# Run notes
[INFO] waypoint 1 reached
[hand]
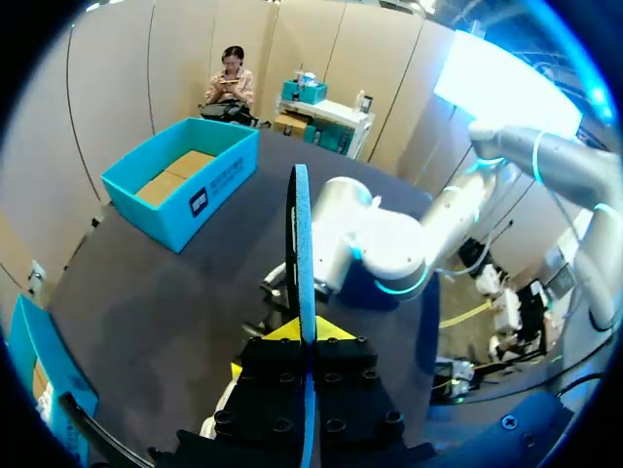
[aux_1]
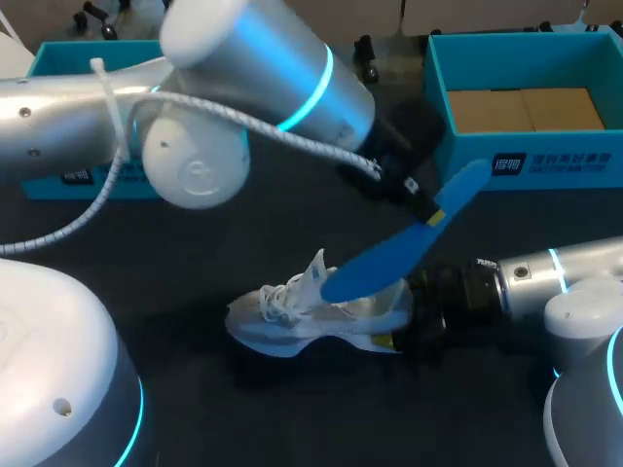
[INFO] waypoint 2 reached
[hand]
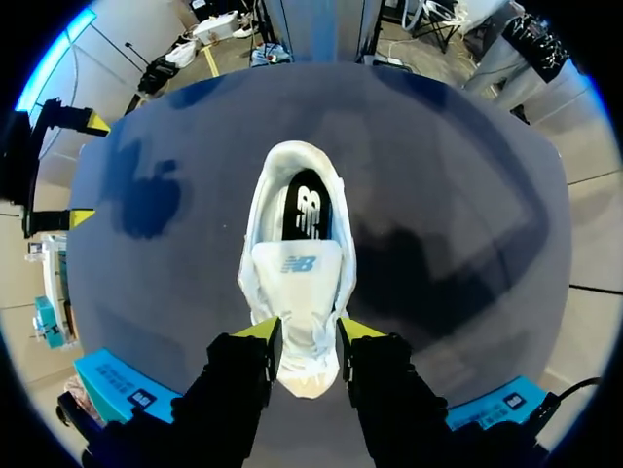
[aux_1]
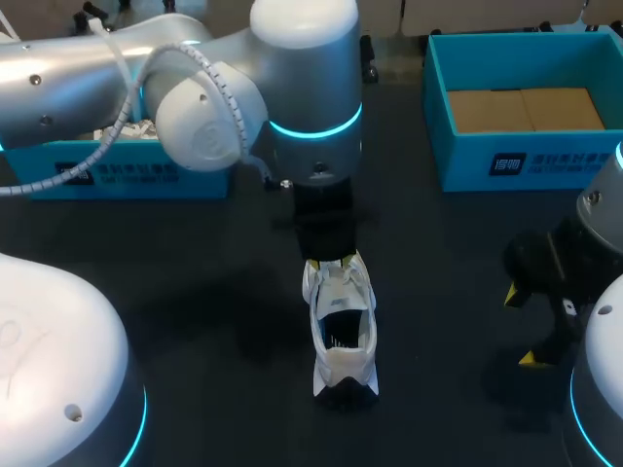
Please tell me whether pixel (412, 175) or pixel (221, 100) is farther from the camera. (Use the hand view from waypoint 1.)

pixel (412, 175)

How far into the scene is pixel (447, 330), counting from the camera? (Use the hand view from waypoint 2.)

approximately 0.24 m

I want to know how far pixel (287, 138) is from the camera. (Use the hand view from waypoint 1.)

approximately 0.81 m

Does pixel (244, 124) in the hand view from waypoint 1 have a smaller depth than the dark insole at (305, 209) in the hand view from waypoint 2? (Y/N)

N

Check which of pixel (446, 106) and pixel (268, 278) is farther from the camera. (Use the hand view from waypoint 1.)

pixel (446, 106)

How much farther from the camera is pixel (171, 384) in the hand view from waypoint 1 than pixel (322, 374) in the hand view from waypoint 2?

0.05 m

